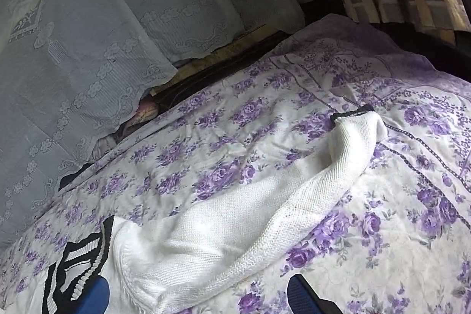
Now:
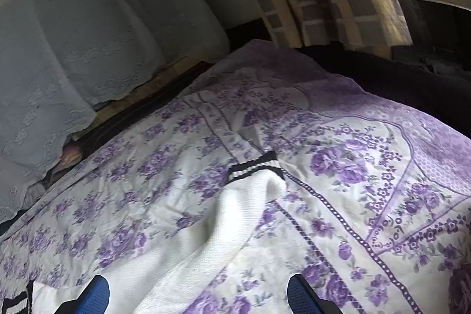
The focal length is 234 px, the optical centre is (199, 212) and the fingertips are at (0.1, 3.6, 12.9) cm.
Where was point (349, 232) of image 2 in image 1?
[446, 169]
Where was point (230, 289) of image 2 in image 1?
[358, 206]
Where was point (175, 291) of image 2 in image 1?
[313, 201]
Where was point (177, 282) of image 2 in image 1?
[314, 194]
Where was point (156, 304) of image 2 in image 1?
[294, 213]
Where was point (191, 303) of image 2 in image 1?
[322, 219]
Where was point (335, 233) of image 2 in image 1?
[436, 168]
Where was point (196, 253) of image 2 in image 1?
[323, 175]
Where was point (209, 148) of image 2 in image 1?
[304, 102]
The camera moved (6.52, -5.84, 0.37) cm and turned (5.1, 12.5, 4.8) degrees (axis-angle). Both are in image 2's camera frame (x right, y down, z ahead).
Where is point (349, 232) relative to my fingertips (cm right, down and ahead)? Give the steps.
Match in image 1: (446, 169)
Lens distortion: too large to triangulate
Depth ~ 15.5 cm
Right of the camera ~ 11.6 cm
Down from the camera ~ 1.6 cm
Offset = (right, down, depth) - fingertips = (11.6, 1.6, 15.5) - (0.1, 3.6, 12.9) = (11.5, -2.0, 2.6) cm
Would the fingertips close on that exact spot? no
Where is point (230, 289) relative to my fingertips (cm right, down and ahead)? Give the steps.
Match in image 1: (358, 206)
Lens distortion: too large to triangulate
Depth ~ 17.4 cm
Right of the camera ~ 2.4 cm
Down from the camera ~ 5.9 cm
Offset = (right, down, depth) - fingertips = (2.4, 5.9, 17.4) - (0.1, 3.6, 12.9) = (2.3, 2.3, 4.5) cm
Would the fingertips close on that exact spot? no
